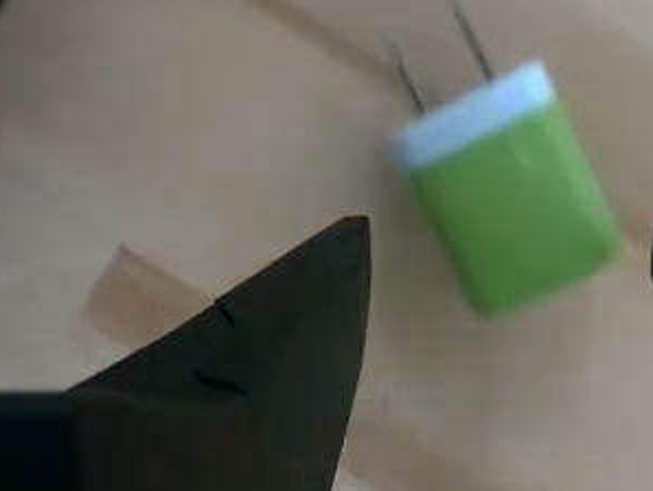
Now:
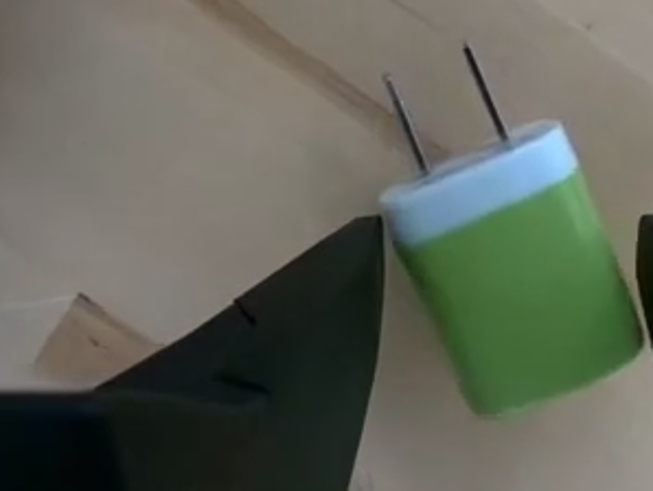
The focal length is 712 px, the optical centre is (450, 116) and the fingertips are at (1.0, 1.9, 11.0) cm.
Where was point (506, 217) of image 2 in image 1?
[494, 141]
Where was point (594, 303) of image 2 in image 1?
[576, 214]
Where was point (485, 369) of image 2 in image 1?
[482, 273]
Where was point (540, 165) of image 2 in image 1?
[523, 97]
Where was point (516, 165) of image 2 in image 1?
[501, 97]
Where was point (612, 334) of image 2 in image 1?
[592, 240]
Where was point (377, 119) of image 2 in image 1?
[377, 71]
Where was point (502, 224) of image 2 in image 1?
[491, 148]
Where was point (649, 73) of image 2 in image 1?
[621, 22]
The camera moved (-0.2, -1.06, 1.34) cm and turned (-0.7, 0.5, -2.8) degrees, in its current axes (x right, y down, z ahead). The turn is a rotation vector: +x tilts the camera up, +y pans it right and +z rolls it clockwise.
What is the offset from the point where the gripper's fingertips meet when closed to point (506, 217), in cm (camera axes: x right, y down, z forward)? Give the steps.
Match in image 1: (494, 141)
Lens distortion: small
Without the rotation = (494, 141) rotated by (0.7, -0.5, 2.8) degrees = (487, 134)
Shift in y = 134 - 217 = -83 px
Pixels from centre = 134 - 116 = 18 px
Depth = (focal length * move down - pixels from centre * move ahead) / shift = (712 * (-1.06) - 18 * 1.34) / (-83) = (-754.72 - 24.12) / (-83) = -778.84 / (-83) = 9.4 cm
Right of the camera = (x - centre x) * depth / focal length = (506 - 450) * 9.4 / 712 = 0.7 cm
Down from the camera = (y - centre y) * depth / focal length = (217 - 116) * 9.4 / 712 = 1.3 cm
Offset = (right, down, depth) - fingertips = (0.7, 1.3, 9.4) - (1.0, 1.9, 11.0) = (-0.3, -0.6, -1.6) cm
Between the fingers? maybe
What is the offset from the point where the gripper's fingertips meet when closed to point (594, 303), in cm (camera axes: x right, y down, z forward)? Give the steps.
Match in image 1: (576, 214)
Lens distortion: small
Without the rotation = (576, 214) rotated by (0.7, -0.5, 2.8) degrees = (565, 211)
Shift in y = 211 - 303 = -92 px
Pixels from centre = 211 - 116 = 95 px
Depth = (focal length * move down - pixels from centre * move ahead) / shift = (712 * (-1.06) - 95 * 1.34) / (-92) = (-754.72 - 127.3) / (-92) = -882.02 / (-92) = 9.6 cm
Right of the camera = (x - centre x) * depth / focal length = (594 - 450) * 9.6 / 712 = 1.9 cm
Down from the camera = (y - centre y) * depth / focal length = (303 - 116) * 9.6 / 712 = 2.5 cm
Offset = (right, down, depth) - fingertips = (1.9, 2.5, 9.6) - (1.0, 1.9, 11.0) = (0.9, 0.6, -1.4) cm
Between the fingers? yes
